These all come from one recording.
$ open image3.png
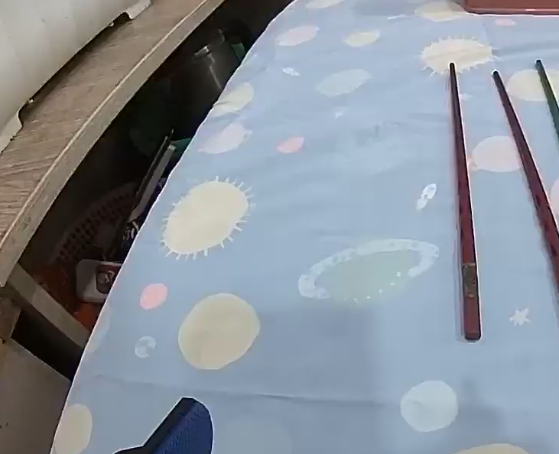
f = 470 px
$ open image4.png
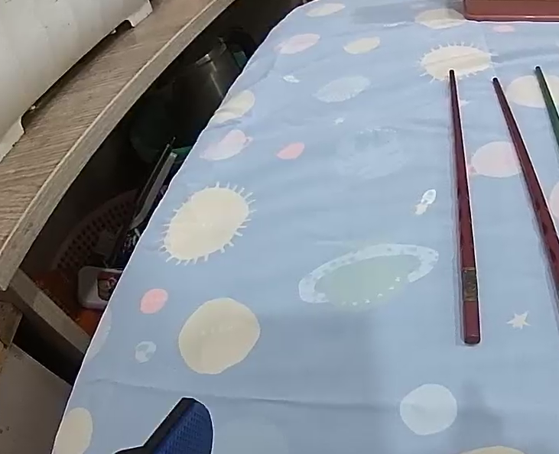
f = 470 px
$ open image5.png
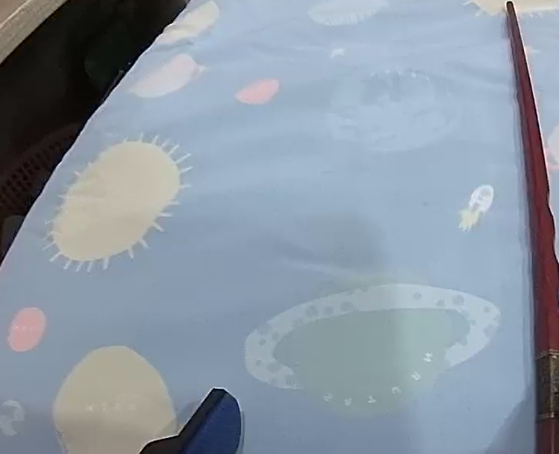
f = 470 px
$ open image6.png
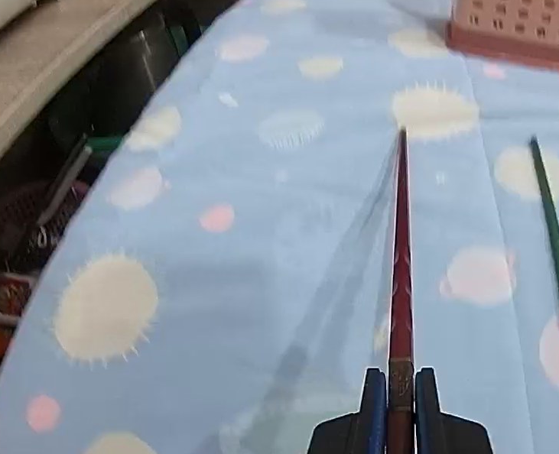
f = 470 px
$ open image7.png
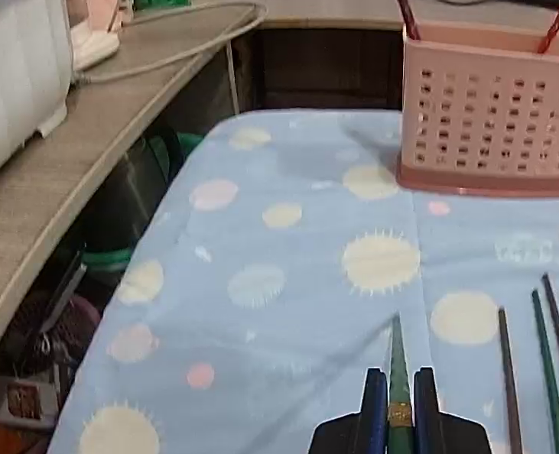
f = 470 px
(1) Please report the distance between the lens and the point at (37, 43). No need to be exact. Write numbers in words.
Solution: three hundred ninety-eight millimetres
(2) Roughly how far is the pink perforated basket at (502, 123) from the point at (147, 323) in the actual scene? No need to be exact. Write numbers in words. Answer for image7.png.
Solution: three hundred thirty-one millimetres
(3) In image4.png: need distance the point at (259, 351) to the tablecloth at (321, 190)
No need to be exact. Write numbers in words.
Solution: one hundred fifteen millimetres
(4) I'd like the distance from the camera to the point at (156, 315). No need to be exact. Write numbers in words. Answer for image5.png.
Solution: one hundred fifty-five millimetres
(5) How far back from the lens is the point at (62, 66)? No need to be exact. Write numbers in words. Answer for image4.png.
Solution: four hundred twenty-nine millimetres
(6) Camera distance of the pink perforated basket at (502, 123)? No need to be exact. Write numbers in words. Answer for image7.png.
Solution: three hundred fifty-nine millimetres
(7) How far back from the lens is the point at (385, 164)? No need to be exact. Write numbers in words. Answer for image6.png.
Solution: two hundred seventy-five millimetres
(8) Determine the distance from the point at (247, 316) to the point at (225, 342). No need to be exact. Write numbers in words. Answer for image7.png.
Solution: twenty-six millimetres
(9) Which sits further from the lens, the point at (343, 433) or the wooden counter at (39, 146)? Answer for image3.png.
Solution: the wooden counter at (39, 146)
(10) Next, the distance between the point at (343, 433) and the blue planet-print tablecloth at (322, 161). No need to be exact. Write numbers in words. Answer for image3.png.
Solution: one hundred eighty-three millimetres
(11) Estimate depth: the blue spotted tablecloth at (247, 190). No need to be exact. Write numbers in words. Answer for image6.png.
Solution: two hundred seventy-six millimetres
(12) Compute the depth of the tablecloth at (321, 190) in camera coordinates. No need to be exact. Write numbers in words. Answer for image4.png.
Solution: three hundred two millimetres
